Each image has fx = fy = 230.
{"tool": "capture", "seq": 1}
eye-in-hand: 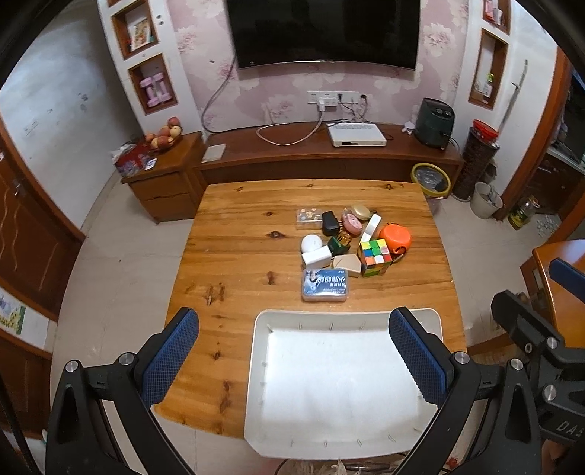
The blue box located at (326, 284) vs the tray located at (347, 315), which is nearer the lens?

the tray

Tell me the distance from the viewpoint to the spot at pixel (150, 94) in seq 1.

about 107.2 centimetres

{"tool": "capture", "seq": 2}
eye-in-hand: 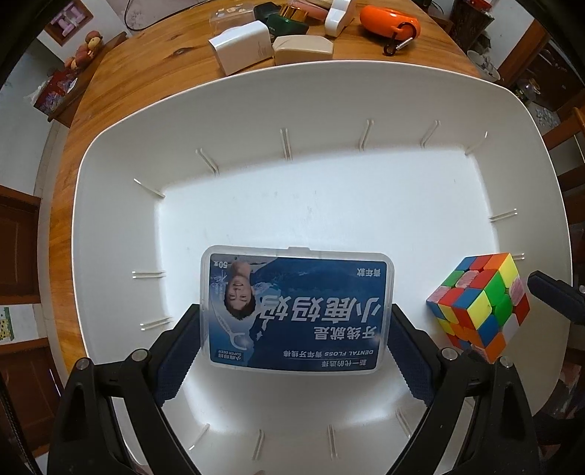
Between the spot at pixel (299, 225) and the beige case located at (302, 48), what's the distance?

about 16.9 centimetres

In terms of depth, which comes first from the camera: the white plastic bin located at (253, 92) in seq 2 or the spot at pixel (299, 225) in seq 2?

the white plastic bin located at (253, 92) in seq 2

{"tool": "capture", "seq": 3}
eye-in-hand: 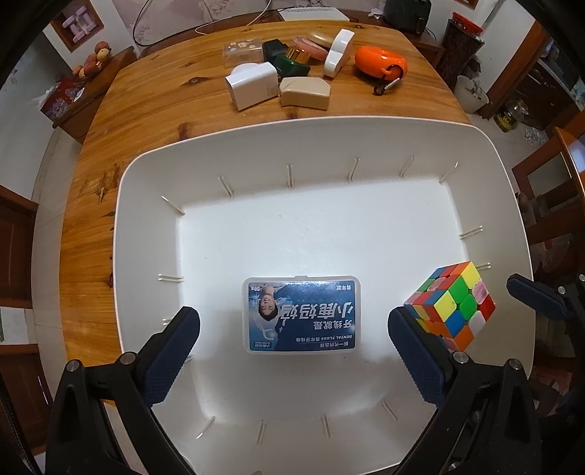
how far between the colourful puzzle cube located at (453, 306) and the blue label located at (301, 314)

about 11.5 centimetres

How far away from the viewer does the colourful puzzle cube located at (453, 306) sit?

about 13.3 centimetres

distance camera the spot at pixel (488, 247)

about 15.9 centimetres

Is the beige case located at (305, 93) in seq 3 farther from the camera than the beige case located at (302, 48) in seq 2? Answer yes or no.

yes

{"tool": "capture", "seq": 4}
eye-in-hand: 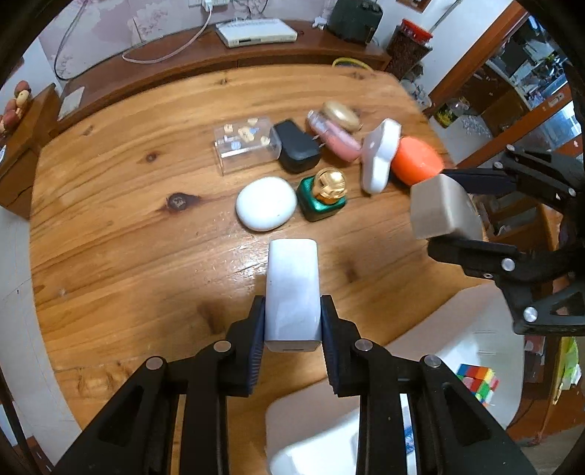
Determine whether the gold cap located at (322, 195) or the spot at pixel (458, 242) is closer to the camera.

the spot at pixel (458, 242)

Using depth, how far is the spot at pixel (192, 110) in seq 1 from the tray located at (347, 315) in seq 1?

about 146.8 centimetres

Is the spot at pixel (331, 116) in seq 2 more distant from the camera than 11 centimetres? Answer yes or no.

yes

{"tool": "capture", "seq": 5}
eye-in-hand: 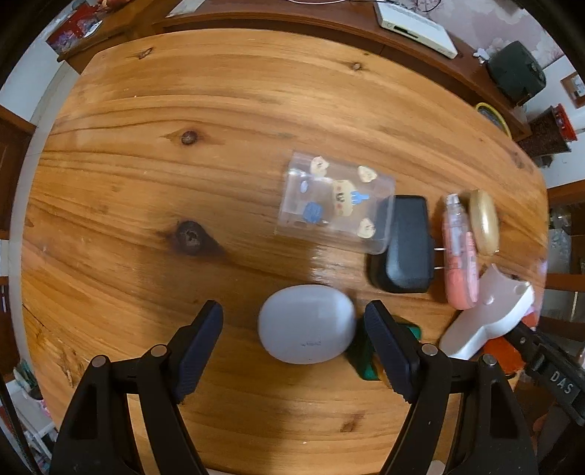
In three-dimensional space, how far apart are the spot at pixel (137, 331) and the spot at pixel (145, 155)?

about 12.2 centimetres

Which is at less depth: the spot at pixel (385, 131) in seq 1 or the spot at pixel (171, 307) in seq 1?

the spot at pixel (171, 307) in seq 1

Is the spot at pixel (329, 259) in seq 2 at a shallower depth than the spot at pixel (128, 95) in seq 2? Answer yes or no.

yes

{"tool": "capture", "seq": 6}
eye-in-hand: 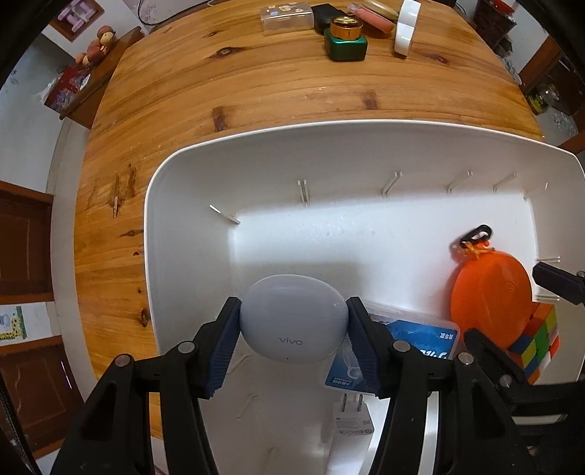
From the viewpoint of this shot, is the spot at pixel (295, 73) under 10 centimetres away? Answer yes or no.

no

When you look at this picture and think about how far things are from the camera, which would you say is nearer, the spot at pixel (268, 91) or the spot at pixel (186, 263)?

the spot at pixel (186, 263)

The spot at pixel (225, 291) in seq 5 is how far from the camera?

about 12.9 centimetres

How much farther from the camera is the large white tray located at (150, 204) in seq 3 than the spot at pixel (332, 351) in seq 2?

7.0 centimetres

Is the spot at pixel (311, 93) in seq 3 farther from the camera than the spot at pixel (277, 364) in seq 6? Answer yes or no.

yes

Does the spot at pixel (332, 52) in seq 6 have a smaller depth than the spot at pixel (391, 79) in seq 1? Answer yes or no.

yes

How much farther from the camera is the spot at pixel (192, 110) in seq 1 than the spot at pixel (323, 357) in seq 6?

110.2 centimetres

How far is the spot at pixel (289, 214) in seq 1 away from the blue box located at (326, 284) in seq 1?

about 21.9 centimetres

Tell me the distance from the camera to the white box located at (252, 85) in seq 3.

about 21.0 centimetres

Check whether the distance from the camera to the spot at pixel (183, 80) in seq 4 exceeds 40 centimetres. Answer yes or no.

no

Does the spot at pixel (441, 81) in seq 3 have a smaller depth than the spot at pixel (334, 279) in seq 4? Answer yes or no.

no

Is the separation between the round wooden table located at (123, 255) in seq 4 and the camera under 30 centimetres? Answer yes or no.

yes

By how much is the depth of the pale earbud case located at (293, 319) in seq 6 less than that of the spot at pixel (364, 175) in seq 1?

121.5 centimetres

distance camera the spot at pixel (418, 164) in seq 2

about 16.1 centimetres

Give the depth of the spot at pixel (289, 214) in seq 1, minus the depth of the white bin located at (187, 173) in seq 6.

47.2 centimetres

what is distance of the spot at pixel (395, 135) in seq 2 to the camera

about 15.7 centimetres

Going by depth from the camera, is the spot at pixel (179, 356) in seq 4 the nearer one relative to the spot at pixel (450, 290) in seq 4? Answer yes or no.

yes

